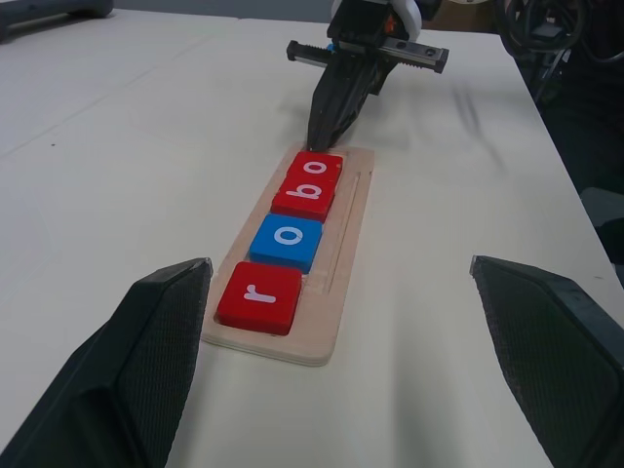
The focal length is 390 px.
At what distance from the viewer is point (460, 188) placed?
24.8 cm

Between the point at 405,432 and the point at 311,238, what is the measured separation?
9.5 centimetres

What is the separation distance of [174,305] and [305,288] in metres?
0.101

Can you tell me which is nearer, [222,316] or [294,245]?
[222,316]

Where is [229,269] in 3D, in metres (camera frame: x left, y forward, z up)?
(0.040, 0.184, -0.015)

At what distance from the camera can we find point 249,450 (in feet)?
0.416

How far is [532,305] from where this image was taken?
0.077m

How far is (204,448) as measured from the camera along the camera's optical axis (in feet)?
0.416

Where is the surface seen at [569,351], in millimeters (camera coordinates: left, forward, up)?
(-45, 67, -20)

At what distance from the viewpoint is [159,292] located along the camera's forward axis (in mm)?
73

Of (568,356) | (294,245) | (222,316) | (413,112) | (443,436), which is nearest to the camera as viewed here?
(568,356)

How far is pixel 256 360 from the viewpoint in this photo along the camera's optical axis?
0.152 m

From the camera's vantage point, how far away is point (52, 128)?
0.298 m

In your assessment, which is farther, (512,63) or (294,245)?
(512,63)

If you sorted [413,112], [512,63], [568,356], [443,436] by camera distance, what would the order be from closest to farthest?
[568,356] < [443,436] < [413,112] < [512,63]

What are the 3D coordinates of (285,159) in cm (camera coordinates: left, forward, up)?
(2.0, 26.4, 5.4)

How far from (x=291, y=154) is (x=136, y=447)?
0.227 metres

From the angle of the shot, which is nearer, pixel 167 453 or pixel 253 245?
pixel 167 453

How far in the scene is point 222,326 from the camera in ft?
0.523

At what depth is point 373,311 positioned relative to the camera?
17.3 cm

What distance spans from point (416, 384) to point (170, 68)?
0.402m

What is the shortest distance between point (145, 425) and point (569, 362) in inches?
2.92
